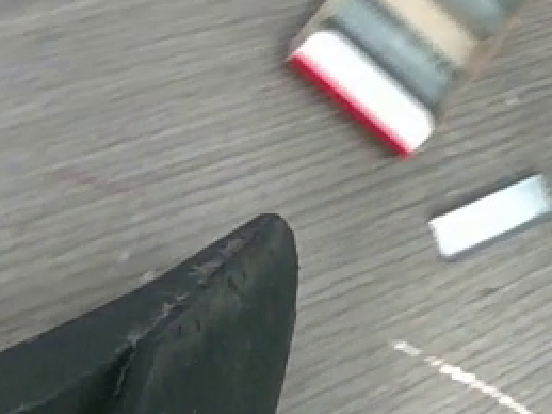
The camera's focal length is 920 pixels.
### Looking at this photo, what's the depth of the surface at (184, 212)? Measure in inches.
It's about 8.6 in away.

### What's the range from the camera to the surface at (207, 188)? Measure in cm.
22.1 cm from the camera.

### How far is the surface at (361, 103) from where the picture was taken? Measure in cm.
Around 22.1 cm.

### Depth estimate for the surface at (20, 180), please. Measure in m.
The camera is 0.211 m from the surface at (20, 180).

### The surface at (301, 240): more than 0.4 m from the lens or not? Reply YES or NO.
NO

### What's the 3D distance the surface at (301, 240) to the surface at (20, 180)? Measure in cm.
About 6.1 cm.

